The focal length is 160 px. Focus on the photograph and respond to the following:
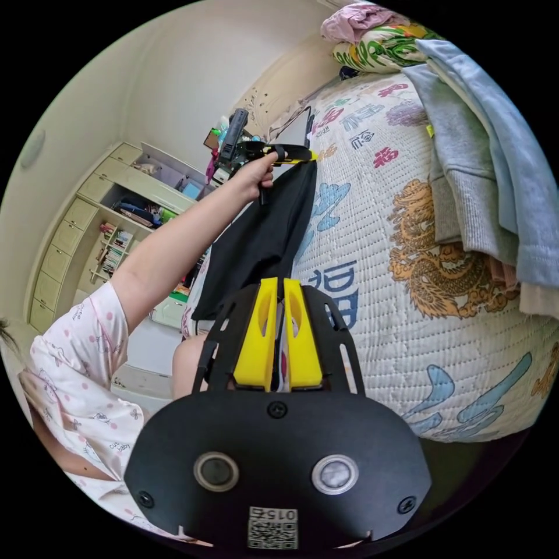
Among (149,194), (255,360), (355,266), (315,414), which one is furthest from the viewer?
(149,194)

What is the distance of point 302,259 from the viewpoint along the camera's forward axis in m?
0.27

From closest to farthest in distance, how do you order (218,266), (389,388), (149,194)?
(389,388)
(218,266)
(149,194)

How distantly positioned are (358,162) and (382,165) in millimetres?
63

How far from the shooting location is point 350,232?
208mm

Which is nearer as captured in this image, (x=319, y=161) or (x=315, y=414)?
(x=315, y=414)

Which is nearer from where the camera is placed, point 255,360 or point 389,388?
point 255,360

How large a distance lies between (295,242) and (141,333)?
129.85 inches

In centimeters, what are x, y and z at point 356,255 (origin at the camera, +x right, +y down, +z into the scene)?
(9.6, -3.6, 19.2)

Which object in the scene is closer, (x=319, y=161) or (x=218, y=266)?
(x=319, y=161)

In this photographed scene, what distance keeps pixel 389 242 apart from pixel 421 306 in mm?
82

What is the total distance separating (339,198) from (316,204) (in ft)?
0.17

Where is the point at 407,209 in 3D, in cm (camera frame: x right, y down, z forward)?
(15.2, -8.9, 14.8)

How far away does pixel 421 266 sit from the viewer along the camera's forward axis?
12.5 cm

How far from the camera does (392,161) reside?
0.18m

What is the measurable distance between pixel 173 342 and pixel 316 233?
3.45 metres

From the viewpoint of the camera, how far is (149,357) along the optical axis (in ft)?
7.57

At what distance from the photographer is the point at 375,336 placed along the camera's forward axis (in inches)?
5.55

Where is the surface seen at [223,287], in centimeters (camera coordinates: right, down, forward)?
(-16.0, 1.0, 44.9)

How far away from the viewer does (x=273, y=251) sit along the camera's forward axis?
30.0 centimetres

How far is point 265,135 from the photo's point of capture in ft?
4.54

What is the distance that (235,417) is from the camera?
0.04 metres

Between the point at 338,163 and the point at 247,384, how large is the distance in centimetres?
39.8
